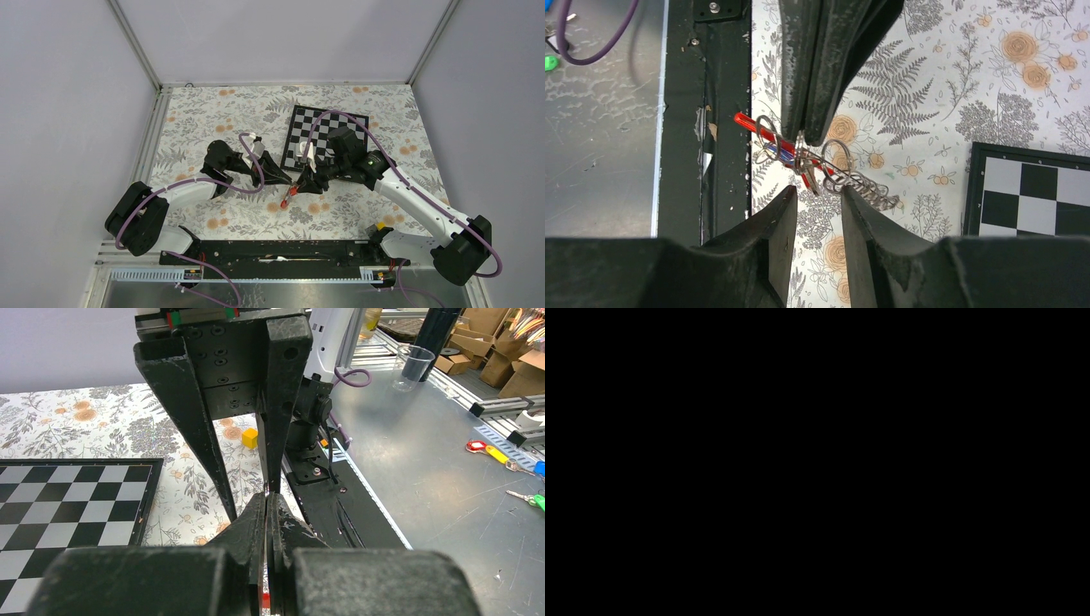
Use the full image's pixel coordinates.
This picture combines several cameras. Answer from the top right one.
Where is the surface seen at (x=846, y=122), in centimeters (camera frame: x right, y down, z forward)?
(3.3, -4.2, 34.3)

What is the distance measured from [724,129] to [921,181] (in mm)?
253

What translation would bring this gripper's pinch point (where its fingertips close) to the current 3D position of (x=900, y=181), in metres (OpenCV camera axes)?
(0.095, 0.011, 0.176)

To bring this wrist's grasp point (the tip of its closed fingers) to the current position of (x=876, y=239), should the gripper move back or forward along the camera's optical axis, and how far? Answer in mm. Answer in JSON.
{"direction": "back", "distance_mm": 73}

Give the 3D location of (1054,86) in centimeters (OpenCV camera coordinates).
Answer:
(27.3, -8.2, 32.0)

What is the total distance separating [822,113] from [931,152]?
0.263m

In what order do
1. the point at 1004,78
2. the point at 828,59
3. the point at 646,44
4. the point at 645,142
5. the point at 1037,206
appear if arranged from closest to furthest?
the point at 828,59 < the point at 1037,206 < the point at 1004,78 < the point at 645,142 < the point at 646,44

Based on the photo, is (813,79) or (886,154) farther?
(886,154)

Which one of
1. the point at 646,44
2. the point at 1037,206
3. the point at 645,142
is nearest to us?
the point at 1037,206

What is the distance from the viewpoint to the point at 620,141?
0.374 metres

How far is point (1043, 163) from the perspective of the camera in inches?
11.44

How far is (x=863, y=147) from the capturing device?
337 mm

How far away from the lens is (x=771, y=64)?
0.367 meters

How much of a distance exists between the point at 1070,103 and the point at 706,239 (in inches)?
18.04

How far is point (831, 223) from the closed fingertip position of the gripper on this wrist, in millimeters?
189

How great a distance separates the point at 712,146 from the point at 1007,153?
346 millimetres

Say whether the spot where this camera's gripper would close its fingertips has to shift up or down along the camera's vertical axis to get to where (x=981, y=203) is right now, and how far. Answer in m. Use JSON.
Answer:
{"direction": "down", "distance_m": 0.031}

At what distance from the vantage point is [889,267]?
4.7 centimetres

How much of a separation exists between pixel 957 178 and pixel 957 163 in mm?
18

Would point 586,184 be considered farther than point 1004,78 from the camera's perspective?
Yes

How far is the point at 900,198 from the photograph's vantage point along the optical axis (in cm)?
32.3

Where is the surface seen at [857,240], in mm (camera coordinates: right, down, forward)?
(11, 26, 86)

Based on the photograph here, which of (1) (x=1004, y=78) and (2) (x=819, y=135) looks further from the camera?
(1) (x=1004, y=78)

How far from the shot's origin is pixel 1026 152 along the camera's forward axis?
29.4cm

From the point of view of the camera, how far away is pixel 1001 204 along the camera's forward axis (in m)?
0.290

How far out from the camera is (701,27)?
15.17 inches

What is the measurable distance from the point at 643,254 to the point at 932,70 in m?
0.366
